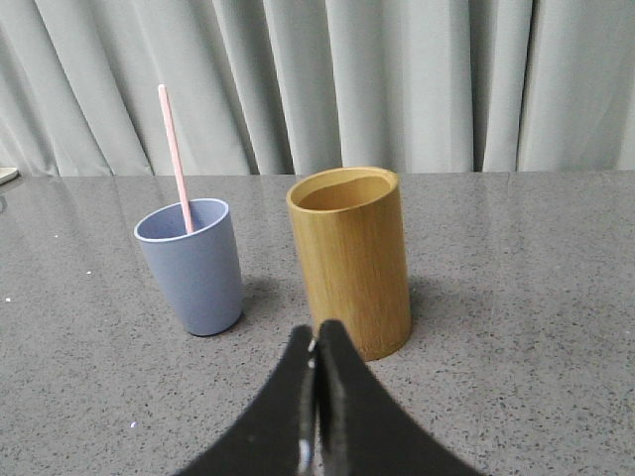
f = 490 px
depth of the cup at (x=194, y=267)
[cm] 38.5 centimetres
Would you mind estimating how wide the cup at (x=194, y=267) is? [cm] 6.8 centimetres
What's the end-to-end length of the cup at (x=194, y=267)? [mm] 118 millimetres
